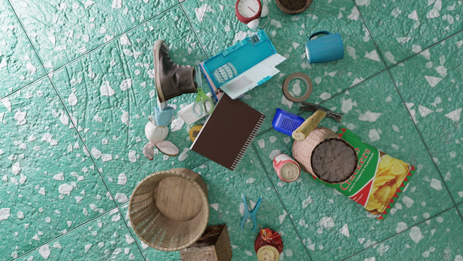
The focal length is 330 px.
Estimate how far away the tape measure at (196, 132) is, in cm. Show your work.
Edges: (202, 125), (192, 141)
Actual span: about 6.4 cm
Span in the image = sqrt((202 - 192)^2 + (141 - 125)^2) = 19 px
Distance = focal length * actual span / span in the image = 330 * 6.4 / 19 = 111.2 cm
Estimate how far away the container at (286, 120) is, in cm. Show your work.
Edges: (276, 109), (304, 120)
Actual span: about 9.6 cm
Span in the image = sqrt((304 - 276)^2 + (120 - 109)^2) = 30 px
Distance = focal length * actual span / span in the image = 330 * 9.6 / 30 = 105.6 cm
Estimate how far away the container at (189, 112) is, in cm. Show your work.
Edges: (177, 116), (211, 94)
Actual span: about 13.1 cm
Span in the image = sqrt((211 - 177)^2 + (116 - 94)^2) = 40 px
Distance = focal length * actual span / span in the image = 330 * 13.1 / 40 = 108.1 cm
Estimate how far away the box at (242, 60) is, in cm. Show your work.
Edges: (214, 98), (286, 58)
Actual span: about 25.2 cm
Span in the image = sqrt((286 - 214)^2 + (98 - 58)^2) = 82 px
Distance = focal length * actual span / span in the image = 330 * 25.2 / 82 = 101.4 cm
